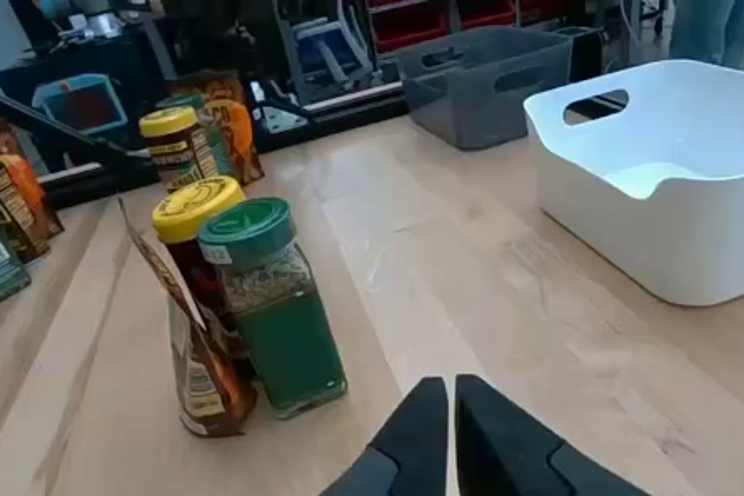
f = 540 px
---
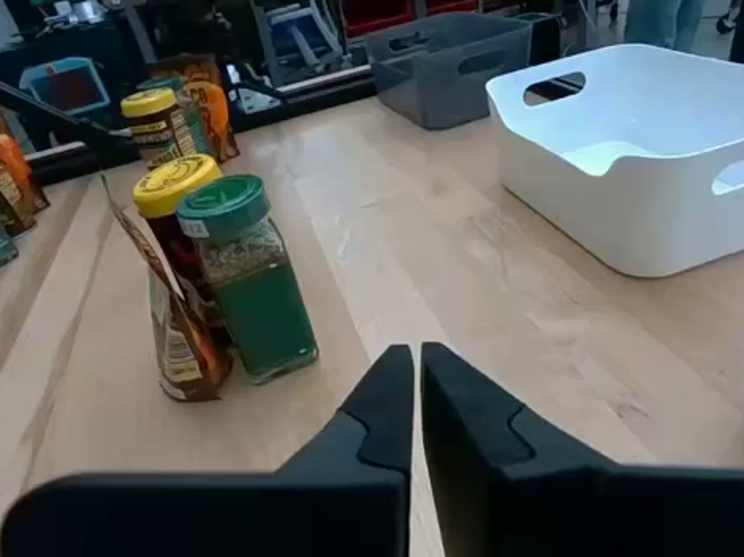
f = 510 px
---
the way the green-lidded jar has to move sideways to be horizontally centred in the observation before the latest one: right.
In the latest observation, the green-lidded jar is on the left.
